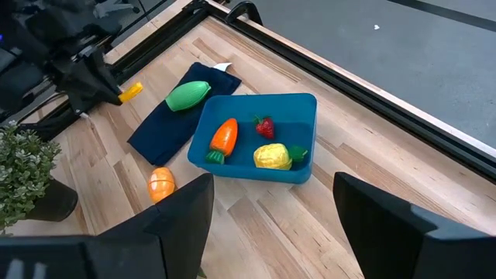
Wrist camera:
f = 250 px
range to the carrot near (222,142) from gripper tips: 0.311 meters.
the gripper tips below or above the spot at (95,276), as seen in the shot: Above.
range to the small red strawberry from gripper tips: 0.306 meters.
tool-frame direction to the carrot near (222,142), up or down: Down.
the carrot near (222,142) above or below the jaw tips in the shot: Above.
